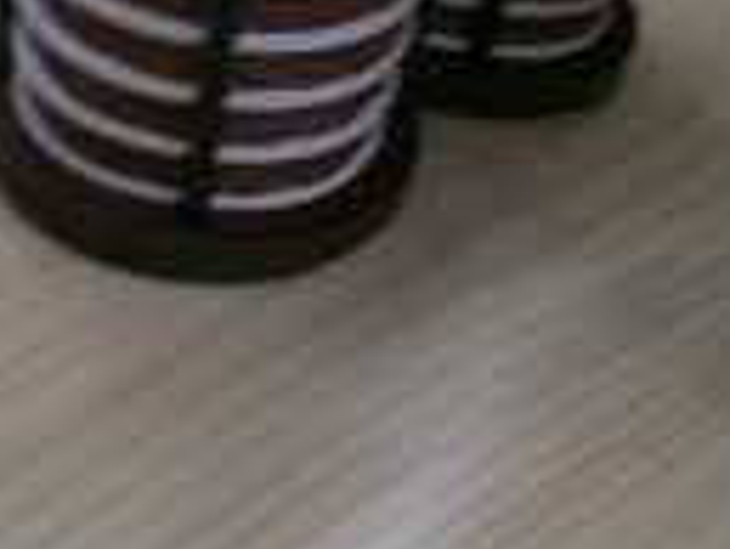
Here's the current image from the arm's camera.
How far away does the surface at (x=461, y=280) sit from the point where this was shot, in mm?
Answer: 280 mm
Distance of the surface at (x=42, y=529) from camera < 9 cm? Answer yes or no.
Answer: no
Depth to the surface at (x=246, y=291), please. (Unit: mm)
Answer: 263 mm
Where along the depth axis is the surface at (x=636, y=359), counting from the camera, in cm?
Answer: 27.4 cm
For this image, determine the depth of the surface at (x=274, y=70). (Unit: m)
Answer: 0.235 m
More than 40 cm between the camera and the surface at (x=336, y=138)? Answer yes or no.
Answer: no
